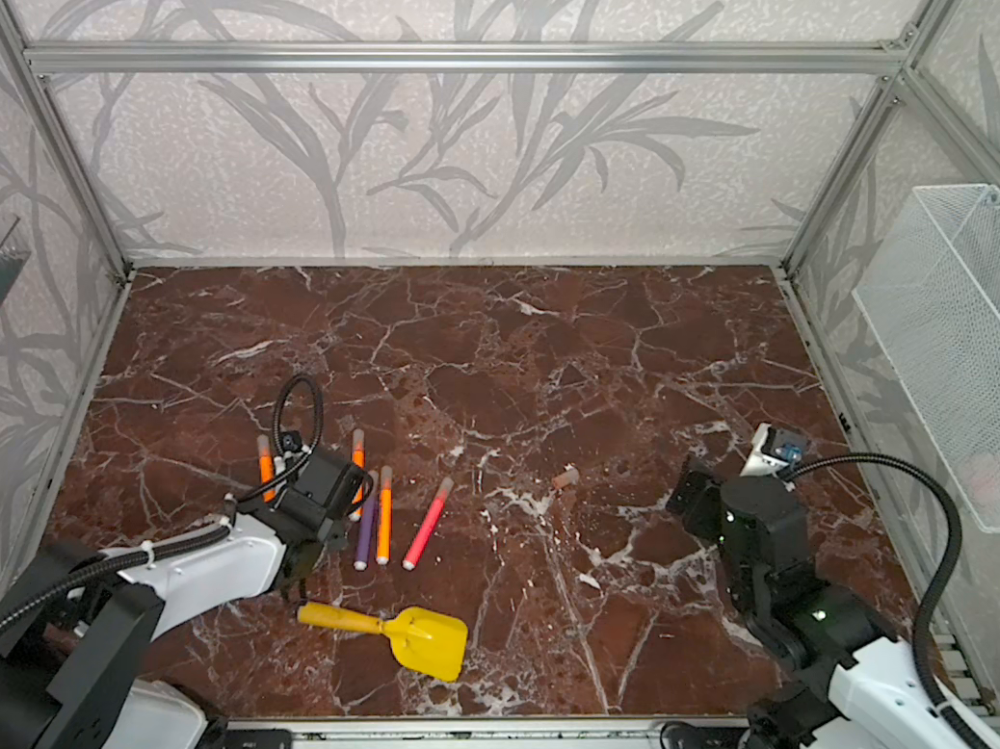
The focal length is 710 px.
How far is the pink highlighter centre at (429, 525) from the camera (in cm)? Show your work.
Opposite edges: (406, 571), (452, 479)
Real span: about 13.4 cm
Apparent span = sqrt((452 - 406)^2 + (571 - 479)^2) = 103 px
Depth = focal length * real span / apparent span = 710 * 13.4 / 103 = 92.4 cm
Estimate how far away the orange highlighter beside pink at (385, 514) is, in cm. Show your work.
Opposite edges: (385, 464), (385, 565)
Real span: about 13.5 cm
Apparent span = 565 - 464 = 101 px
Depth = focal length * real span / apparent span = 710 * 13.5 / 101 = 94.9 cm
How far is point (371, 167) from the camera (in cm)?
113.8
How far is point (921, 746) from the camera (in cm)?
50.9
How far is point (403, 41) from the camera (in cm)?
97.1
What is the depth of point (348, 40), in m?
0.968
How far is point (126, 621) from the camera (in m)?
0.446
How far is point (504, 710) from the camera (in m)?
0.791
